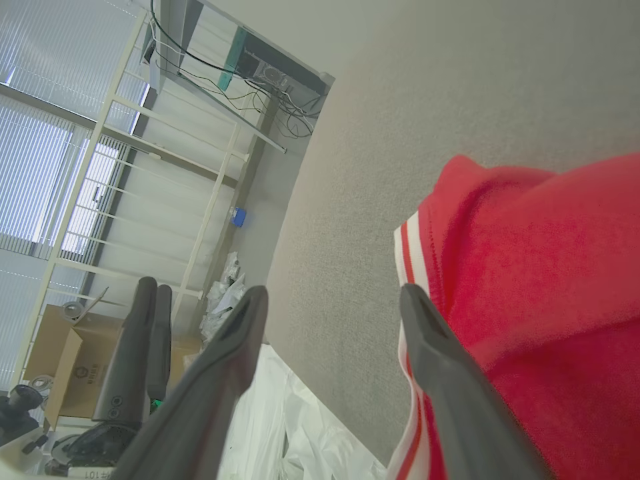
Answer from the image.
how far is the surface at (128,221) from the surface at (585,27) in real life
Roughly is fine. 78 inches
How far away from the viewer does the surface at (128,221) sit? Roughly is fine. 69 inches
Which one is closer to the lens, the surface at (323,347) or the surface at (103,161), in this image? the surface at (323,347)
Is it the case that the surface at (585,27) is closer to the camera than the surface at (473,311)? no
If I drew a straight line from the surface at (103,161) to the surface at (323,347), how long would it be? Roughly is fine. 73 inches
